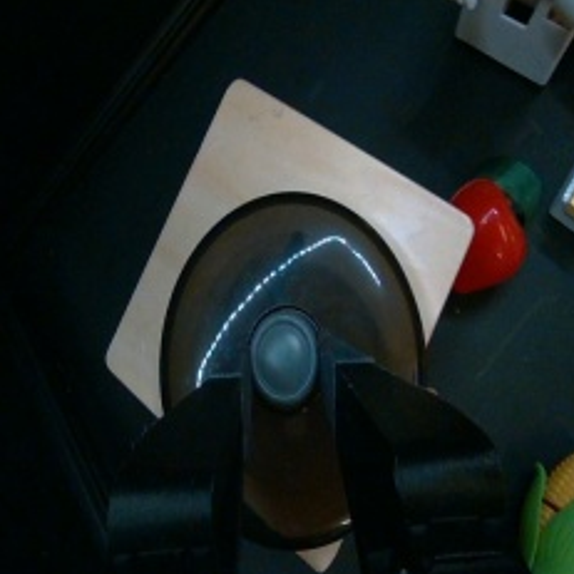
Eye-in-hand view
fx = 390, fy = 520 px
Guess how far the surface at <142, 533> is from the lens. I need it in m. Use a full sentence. Seen from the camera, the surface at <142, 533> lies at a depth of 0.068 m.
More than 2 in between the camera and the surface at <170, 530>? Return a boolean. True
